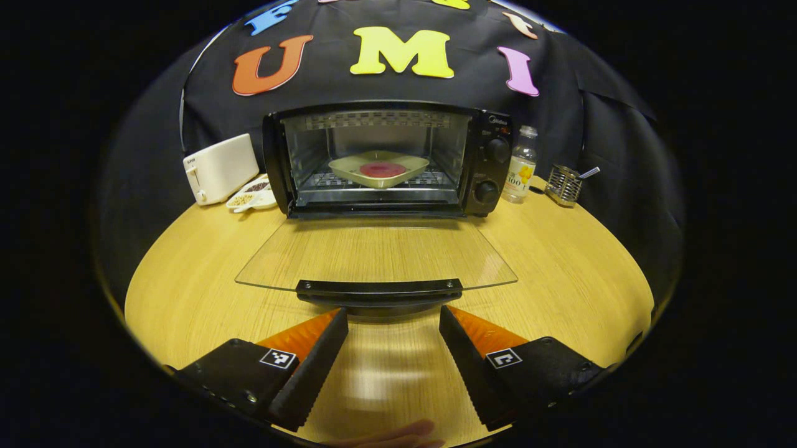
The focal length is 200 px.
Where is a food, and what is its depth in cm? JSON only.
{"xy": [377, 168], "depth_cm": 33.1}
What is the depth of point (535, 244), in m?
0.272
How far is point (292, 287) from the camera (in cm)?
20.0
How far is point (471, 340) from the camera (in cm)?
9.1
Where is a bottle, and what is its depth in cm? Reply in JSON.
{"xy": [524, 154], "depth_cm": 31.6}
